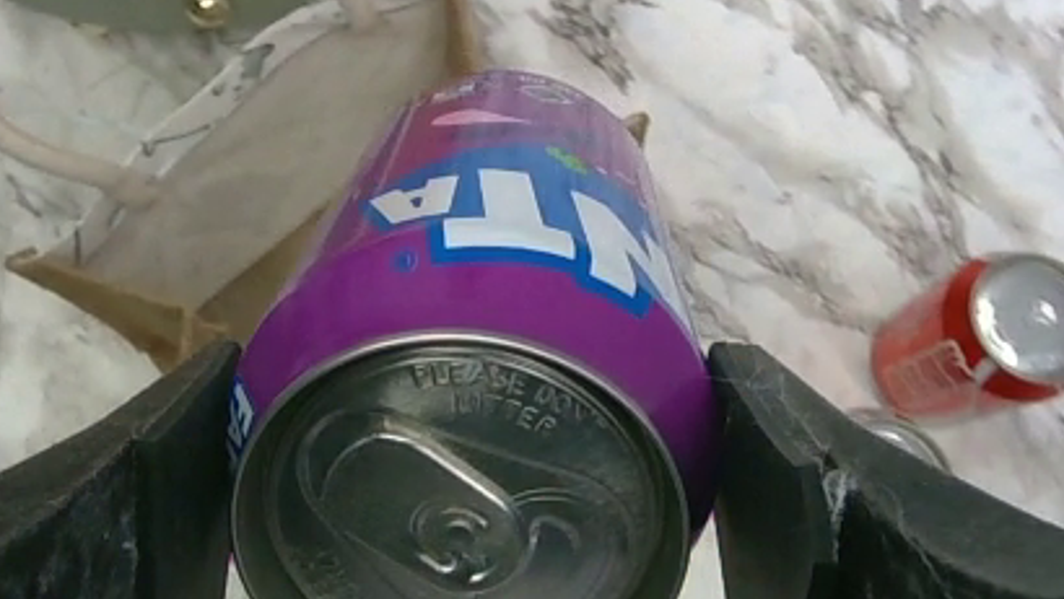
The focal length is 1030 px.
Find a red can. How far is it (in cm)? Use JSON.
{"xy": [1005, 333], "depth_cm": 41.0}
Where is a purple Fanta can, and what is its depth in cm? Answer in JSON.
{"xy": [476, 426], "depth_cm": 11.5}
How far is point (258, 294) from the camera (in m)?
0.52
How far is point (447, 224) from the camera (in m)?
0.13
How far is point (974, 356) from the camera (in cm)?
41.4
